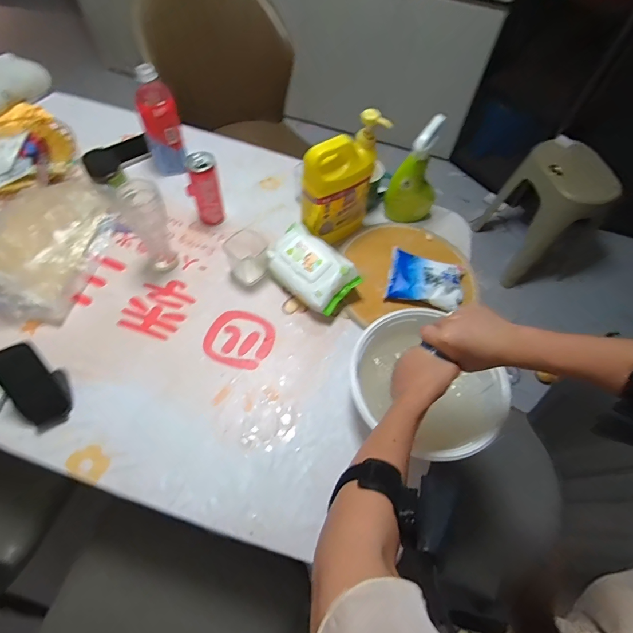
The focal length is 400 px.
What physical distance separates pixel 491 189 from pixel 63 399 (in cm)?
219.7

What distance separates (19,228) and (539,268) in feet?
6.168

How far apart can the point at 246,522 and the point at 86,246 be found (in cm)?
60.7

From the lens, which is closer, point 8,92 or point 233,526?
point 233,526

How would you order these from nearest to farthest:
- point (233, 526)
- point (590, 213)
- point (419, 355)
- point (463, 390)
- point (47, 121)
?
1. point (419, 355)
2. point (233, 526)
3. point (463, 390)
4. point (47, 121)
5. point (590, 213)

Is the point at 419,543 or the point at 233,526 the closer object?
the point at 419,543

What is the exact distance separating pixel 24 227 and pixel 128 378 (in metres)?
0.375

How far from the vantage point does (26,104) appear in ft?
3.260

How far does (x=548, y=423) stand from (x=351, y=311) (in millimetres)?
583

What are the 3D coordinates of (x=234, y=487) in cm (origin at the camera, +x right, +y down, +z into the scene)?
(-12.3, 25.7, 59.8)

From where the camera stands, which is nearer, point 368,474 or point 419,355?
point 368,474

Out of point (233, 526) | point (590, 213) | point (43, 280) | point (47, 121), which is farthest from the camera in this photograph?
point (590, 213)

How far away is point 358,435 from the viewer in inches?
25.52

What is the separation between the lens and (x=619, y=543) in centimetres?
71.5

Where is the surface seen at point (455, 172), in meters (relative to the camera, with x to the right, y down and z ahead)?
(0.753, -0.780, 2.168)

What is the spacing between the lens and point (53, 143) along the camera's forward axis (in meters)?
0.920

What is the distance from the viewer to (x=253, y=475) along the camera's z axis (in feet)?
2.001

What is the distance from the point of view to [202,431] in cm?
64.5

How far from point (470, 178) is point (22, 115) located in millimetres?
1951

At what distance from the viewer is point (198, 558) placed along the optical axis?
0.806 metres

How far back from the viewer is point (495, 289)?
211.2 centimetres

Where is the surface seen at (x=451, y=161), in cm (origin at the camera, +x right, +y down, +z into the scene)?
(75.3, -86.4, 223.5)

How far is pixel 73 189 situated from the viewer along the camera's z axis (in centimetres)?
82.3
